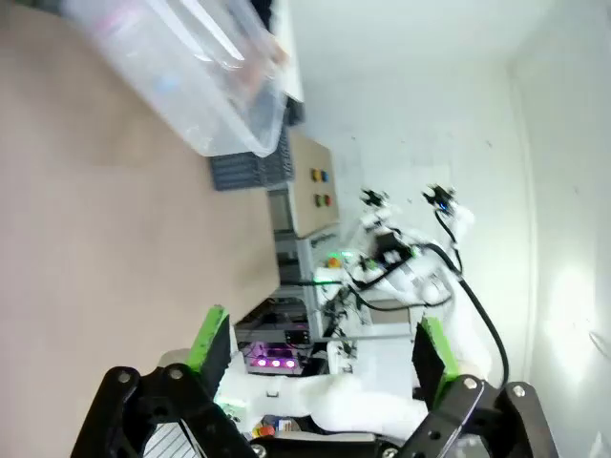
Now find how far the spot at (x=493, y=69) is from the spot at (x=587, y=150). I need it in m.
1.584

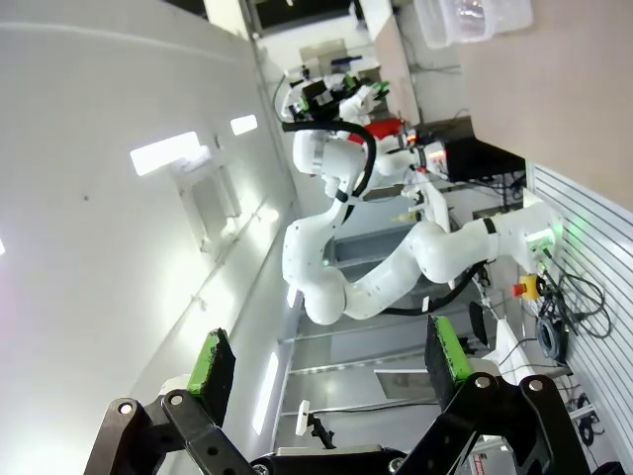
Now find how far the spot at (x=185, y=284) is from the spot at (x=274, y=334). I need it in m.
1.566

